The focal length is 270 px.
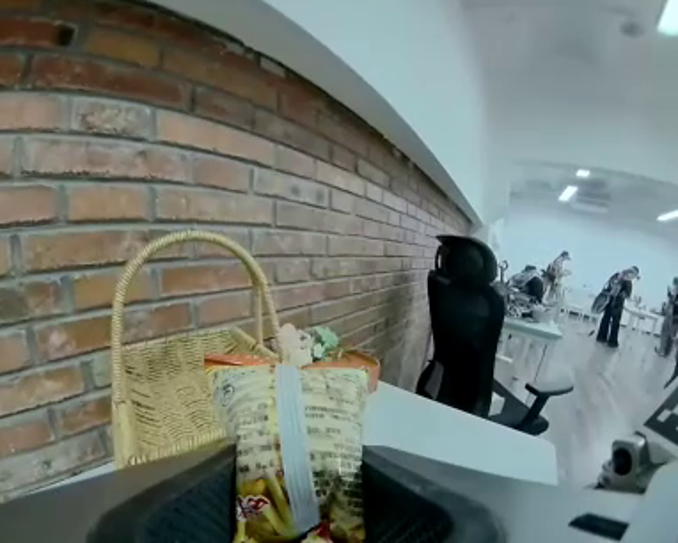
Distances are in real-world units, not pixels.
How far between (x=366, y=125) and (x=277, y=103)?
0.372 metres

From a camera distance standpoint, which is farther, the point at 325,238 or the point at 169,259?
the point at 325,238

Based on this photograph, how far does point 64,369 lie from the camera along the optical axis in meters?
0.221

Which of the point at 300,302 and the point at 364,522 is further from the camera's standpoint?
the point at 300,302

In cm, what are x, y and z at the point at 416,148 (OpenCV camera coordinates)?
(26.8, -42.2, 90.5)

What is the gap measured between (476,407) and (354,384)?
1.072 metres

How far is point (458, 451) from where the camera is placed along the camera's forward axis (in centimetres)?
41.7

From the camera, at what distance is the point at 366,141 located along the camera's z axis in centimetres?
80.9

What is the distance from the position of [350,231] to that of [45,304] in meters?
0.707

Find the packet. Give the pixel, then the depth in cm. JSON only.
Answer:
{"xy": [295, 439], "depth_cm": 7.6}

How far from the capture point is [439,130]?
970mm

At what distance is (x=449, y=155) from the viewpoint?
113.5 cm

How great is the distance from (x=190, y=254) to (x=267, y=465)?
1.273ft

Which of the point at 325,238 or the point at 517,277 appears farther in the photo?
the point at 517,277

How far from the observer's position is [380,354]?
43.62 inches

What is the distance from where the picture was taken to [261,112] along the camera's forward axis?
18.77 inches

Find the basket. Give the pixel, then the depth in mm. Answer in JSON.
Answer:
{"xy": [162, 385], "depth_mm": 223}

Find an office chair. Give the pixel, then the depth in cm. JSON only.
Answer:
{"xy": [469, 338], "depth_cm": 95.1}

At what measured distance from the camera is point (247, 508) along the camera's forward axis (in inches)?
2.52

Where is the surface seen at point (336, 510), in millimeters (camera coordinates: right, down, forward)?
(2, 81, 71)
